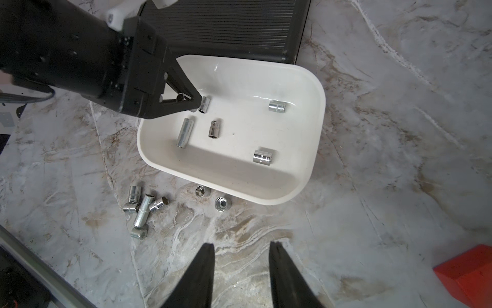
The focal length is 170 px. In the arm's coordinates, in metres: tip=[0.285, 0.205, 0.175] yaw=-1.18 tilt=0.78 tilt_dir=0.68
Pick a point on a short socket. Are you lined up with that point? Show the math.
Short socket: at (214, 125)
Spot straight below the gripper: (272, 223)
Error right in the picture ~ -0.088 m
Error up in the picture ~ 0.139 m
Picture right, in the arm's axes = (cos(yaw), sin(yaw)) = (cos(-1.18), sin(-1.18)) = (0.381, -0.925)
Picture up, in the arm's axes = (-sin(yaw), cos(yaw)) = (0.925, 0.381)
Move = error right * picture right + error up * picture up = -0.088 * (0.381, -0.925) + 0.139 * (0.925, 0.381) = (0.095, 0.134) m
New position = tip + move = (0.285, 0.205) + (0.095, 0.134) = (0.380, 0.339) m
Distance to move = sqrt(0.095**2 + 0.134**2) = 0.164 m
Lined up (within 0.02 m)? 0.164 >= 0.02, so no
